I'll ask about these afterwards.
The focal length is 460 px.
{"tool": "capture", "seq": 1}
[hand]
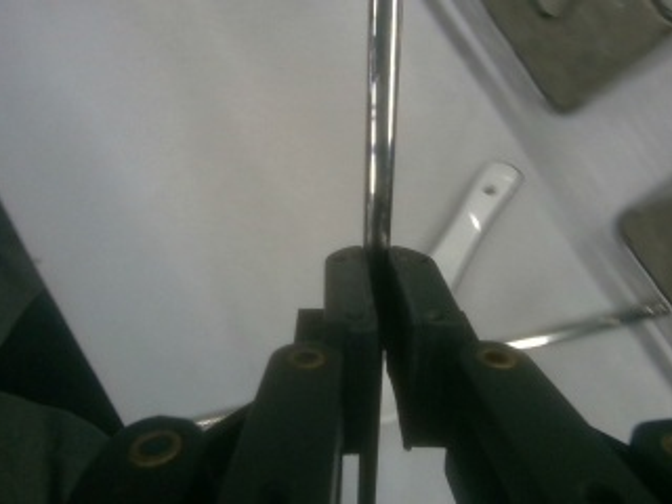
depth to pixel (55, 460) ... 25.0 cm
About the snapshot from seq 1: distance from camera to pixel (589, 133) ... 22.3 cm
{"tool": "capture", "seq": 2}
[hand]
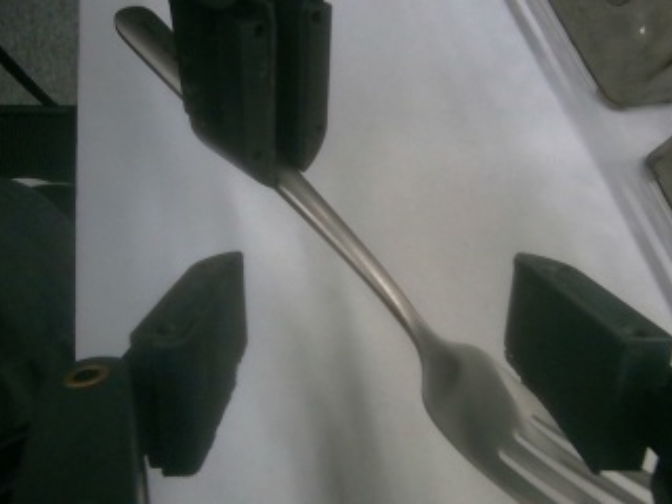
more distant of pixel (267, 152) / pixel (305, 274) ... Pixel (305, 274)
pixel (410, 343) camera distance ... 16.2 cm
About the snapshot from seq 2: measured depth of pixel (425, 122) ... 20.6 cm
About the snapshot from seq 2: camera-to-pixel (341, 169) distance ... 18.8 cm
